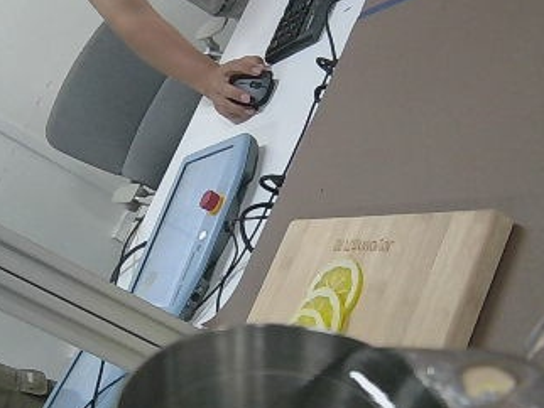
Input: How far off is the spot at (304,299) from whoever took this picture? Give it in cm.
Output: approx. 59.6 centimeters
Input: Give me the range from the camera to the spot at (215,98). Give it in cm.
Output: approx. 130.1 centimeters
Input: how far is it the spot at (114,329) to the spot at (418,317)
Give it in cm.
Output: approx. 28.1 centimeters
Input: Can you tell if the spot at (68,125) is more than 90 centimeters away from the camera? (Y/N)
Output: Y
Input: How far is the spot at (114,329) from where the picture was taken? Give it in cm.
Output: approx. 65.8 centimeters
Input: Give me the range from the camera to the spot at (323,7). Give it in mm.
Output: approx. 1196 millimeters
